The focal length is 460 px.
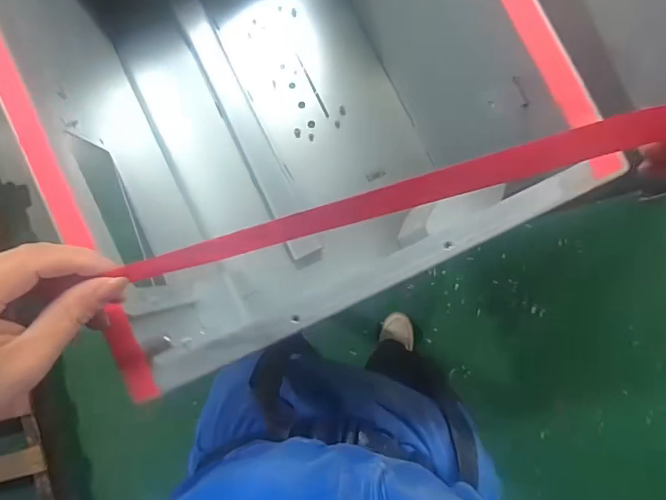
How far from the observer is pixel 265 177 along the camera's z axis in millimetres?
564

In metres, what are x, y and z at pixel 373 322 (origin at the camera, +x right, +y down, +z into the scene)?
(0.109, 0.196, 1.268)

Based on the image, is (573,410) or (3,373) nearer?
(3,373)

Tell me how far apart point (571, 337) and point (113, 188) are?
4.009 feet

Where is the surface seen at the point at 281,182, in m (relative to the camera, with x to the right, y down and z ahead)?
(-0.064, -0.084, 0.567)

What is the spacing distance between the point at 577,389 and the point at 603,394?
58 mm

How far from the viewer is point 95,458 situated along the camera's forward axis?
4.094 ft

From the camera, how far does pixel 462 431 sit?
18.64 inches

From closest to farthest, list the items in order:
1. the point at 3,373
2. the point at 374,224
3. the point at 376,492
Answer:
the point at 3,373
the point at 376,492
the point at 374,224

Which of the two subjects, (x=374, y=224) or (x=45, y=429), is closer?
(x=374, y=224)

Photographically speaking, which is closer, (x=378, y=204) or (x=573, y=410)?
(x=378, y=204)

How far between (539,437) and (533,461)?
0.071 meters

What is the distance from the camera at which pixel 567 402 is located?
4.184 feet

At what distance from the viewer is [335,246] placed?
0.567 metres

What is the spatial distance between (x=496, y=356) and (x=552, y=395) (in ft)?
0.547

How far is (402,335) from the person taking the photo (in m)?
1.254

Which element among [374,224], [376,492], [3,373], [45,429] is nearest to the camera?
[3,373]

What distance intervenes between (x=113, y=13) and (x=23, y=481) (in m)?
1.229

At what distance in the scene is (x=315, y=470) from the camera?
0.853 feet

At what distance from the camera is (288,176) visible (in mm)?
570

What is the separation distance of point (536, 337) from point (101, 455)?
1.261 m

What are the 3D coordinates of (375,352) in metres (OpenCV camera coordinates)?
(0.115, 0.278, 1.259)

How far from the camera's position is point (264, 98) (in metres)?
0.572
